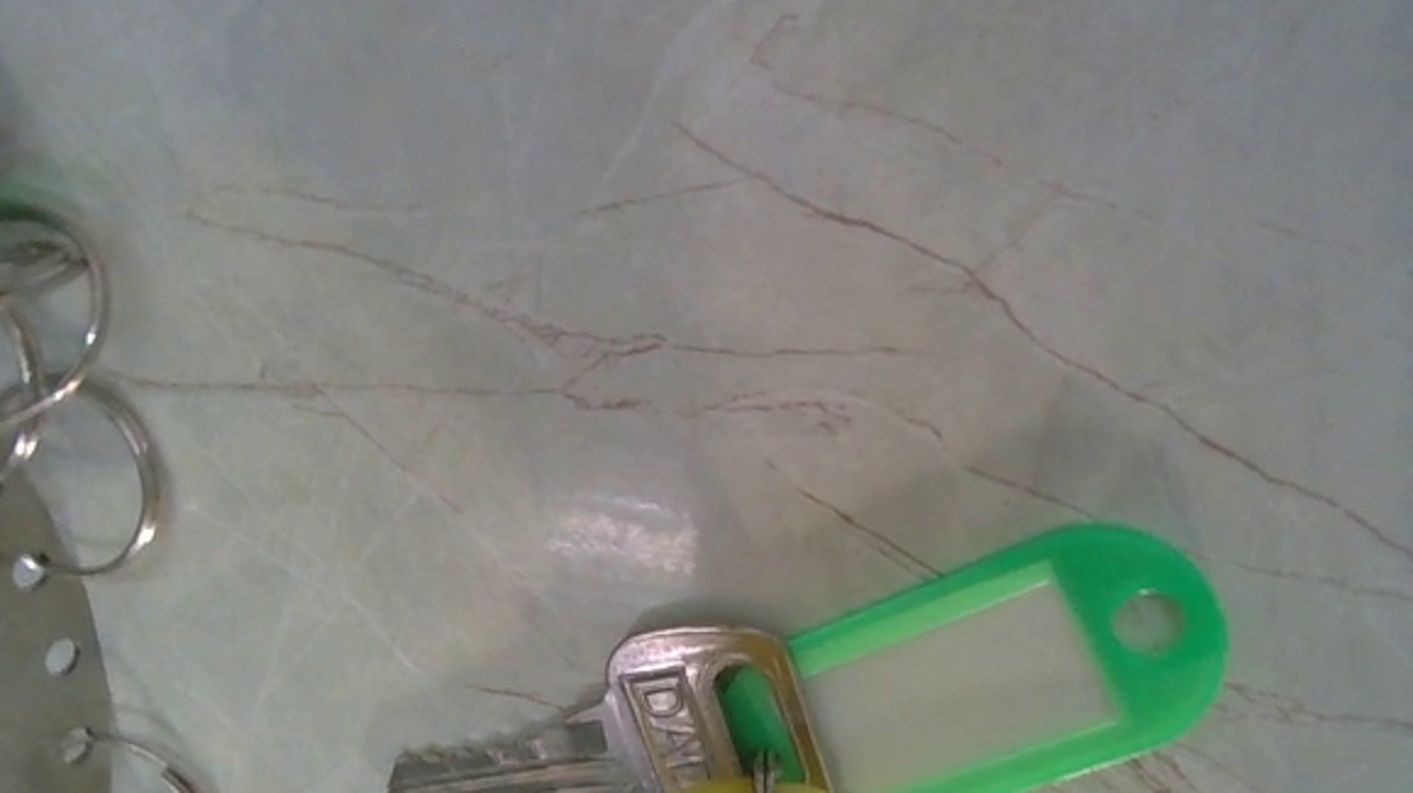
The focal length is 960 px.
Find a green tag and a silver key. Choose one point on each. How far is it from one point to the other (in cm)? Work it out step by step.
Green tag: pixel (999, 679), depth ~ 9.0 cm
Silver key: pixel (523, 760), depth ~ 10.5 cm
Gap across the image ~ 5.0 cm
Depth gap = 10.5 - 9.0 = 1.5 cm
Distance = sqrt(gap across the image**2 + depth gap**2) = sqrt(5.0**2 + 1.5**2) = 5.2 cm
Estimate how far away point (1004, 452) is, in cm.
8.3
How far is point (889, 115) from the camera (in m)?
0.08
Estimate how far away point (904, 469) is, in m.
0.09
